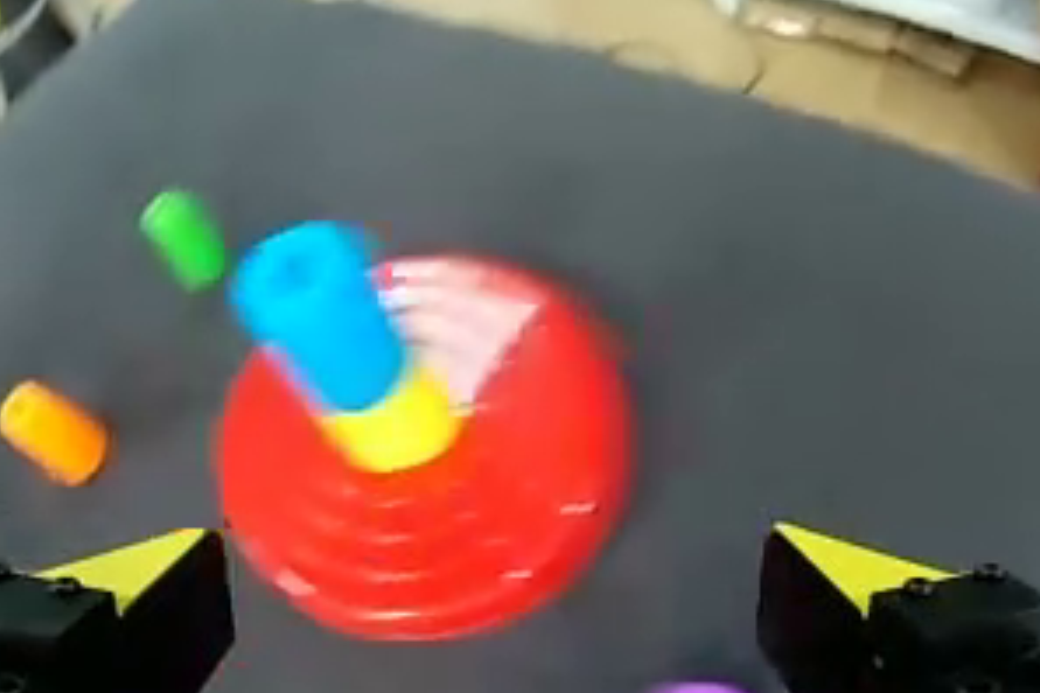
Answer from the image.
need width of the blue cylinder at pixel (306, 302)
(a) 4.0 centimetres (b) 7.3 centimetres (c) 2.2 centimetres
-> (a)
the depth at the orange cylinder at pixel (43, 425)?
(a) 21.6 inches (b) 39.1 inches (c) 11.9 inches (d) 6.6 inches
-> (c)
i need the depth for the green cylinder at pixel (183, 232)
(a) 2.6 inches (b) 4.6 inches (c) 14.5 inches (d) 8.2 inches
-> (c)
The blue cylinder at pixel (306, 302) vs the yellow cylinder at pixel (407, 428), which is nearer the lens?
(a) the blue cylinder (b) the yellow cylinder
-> (a)
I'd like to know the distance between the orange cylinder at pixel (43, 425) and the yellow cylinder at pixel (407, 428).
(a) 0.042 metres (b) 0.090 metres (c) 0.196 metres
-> (c)
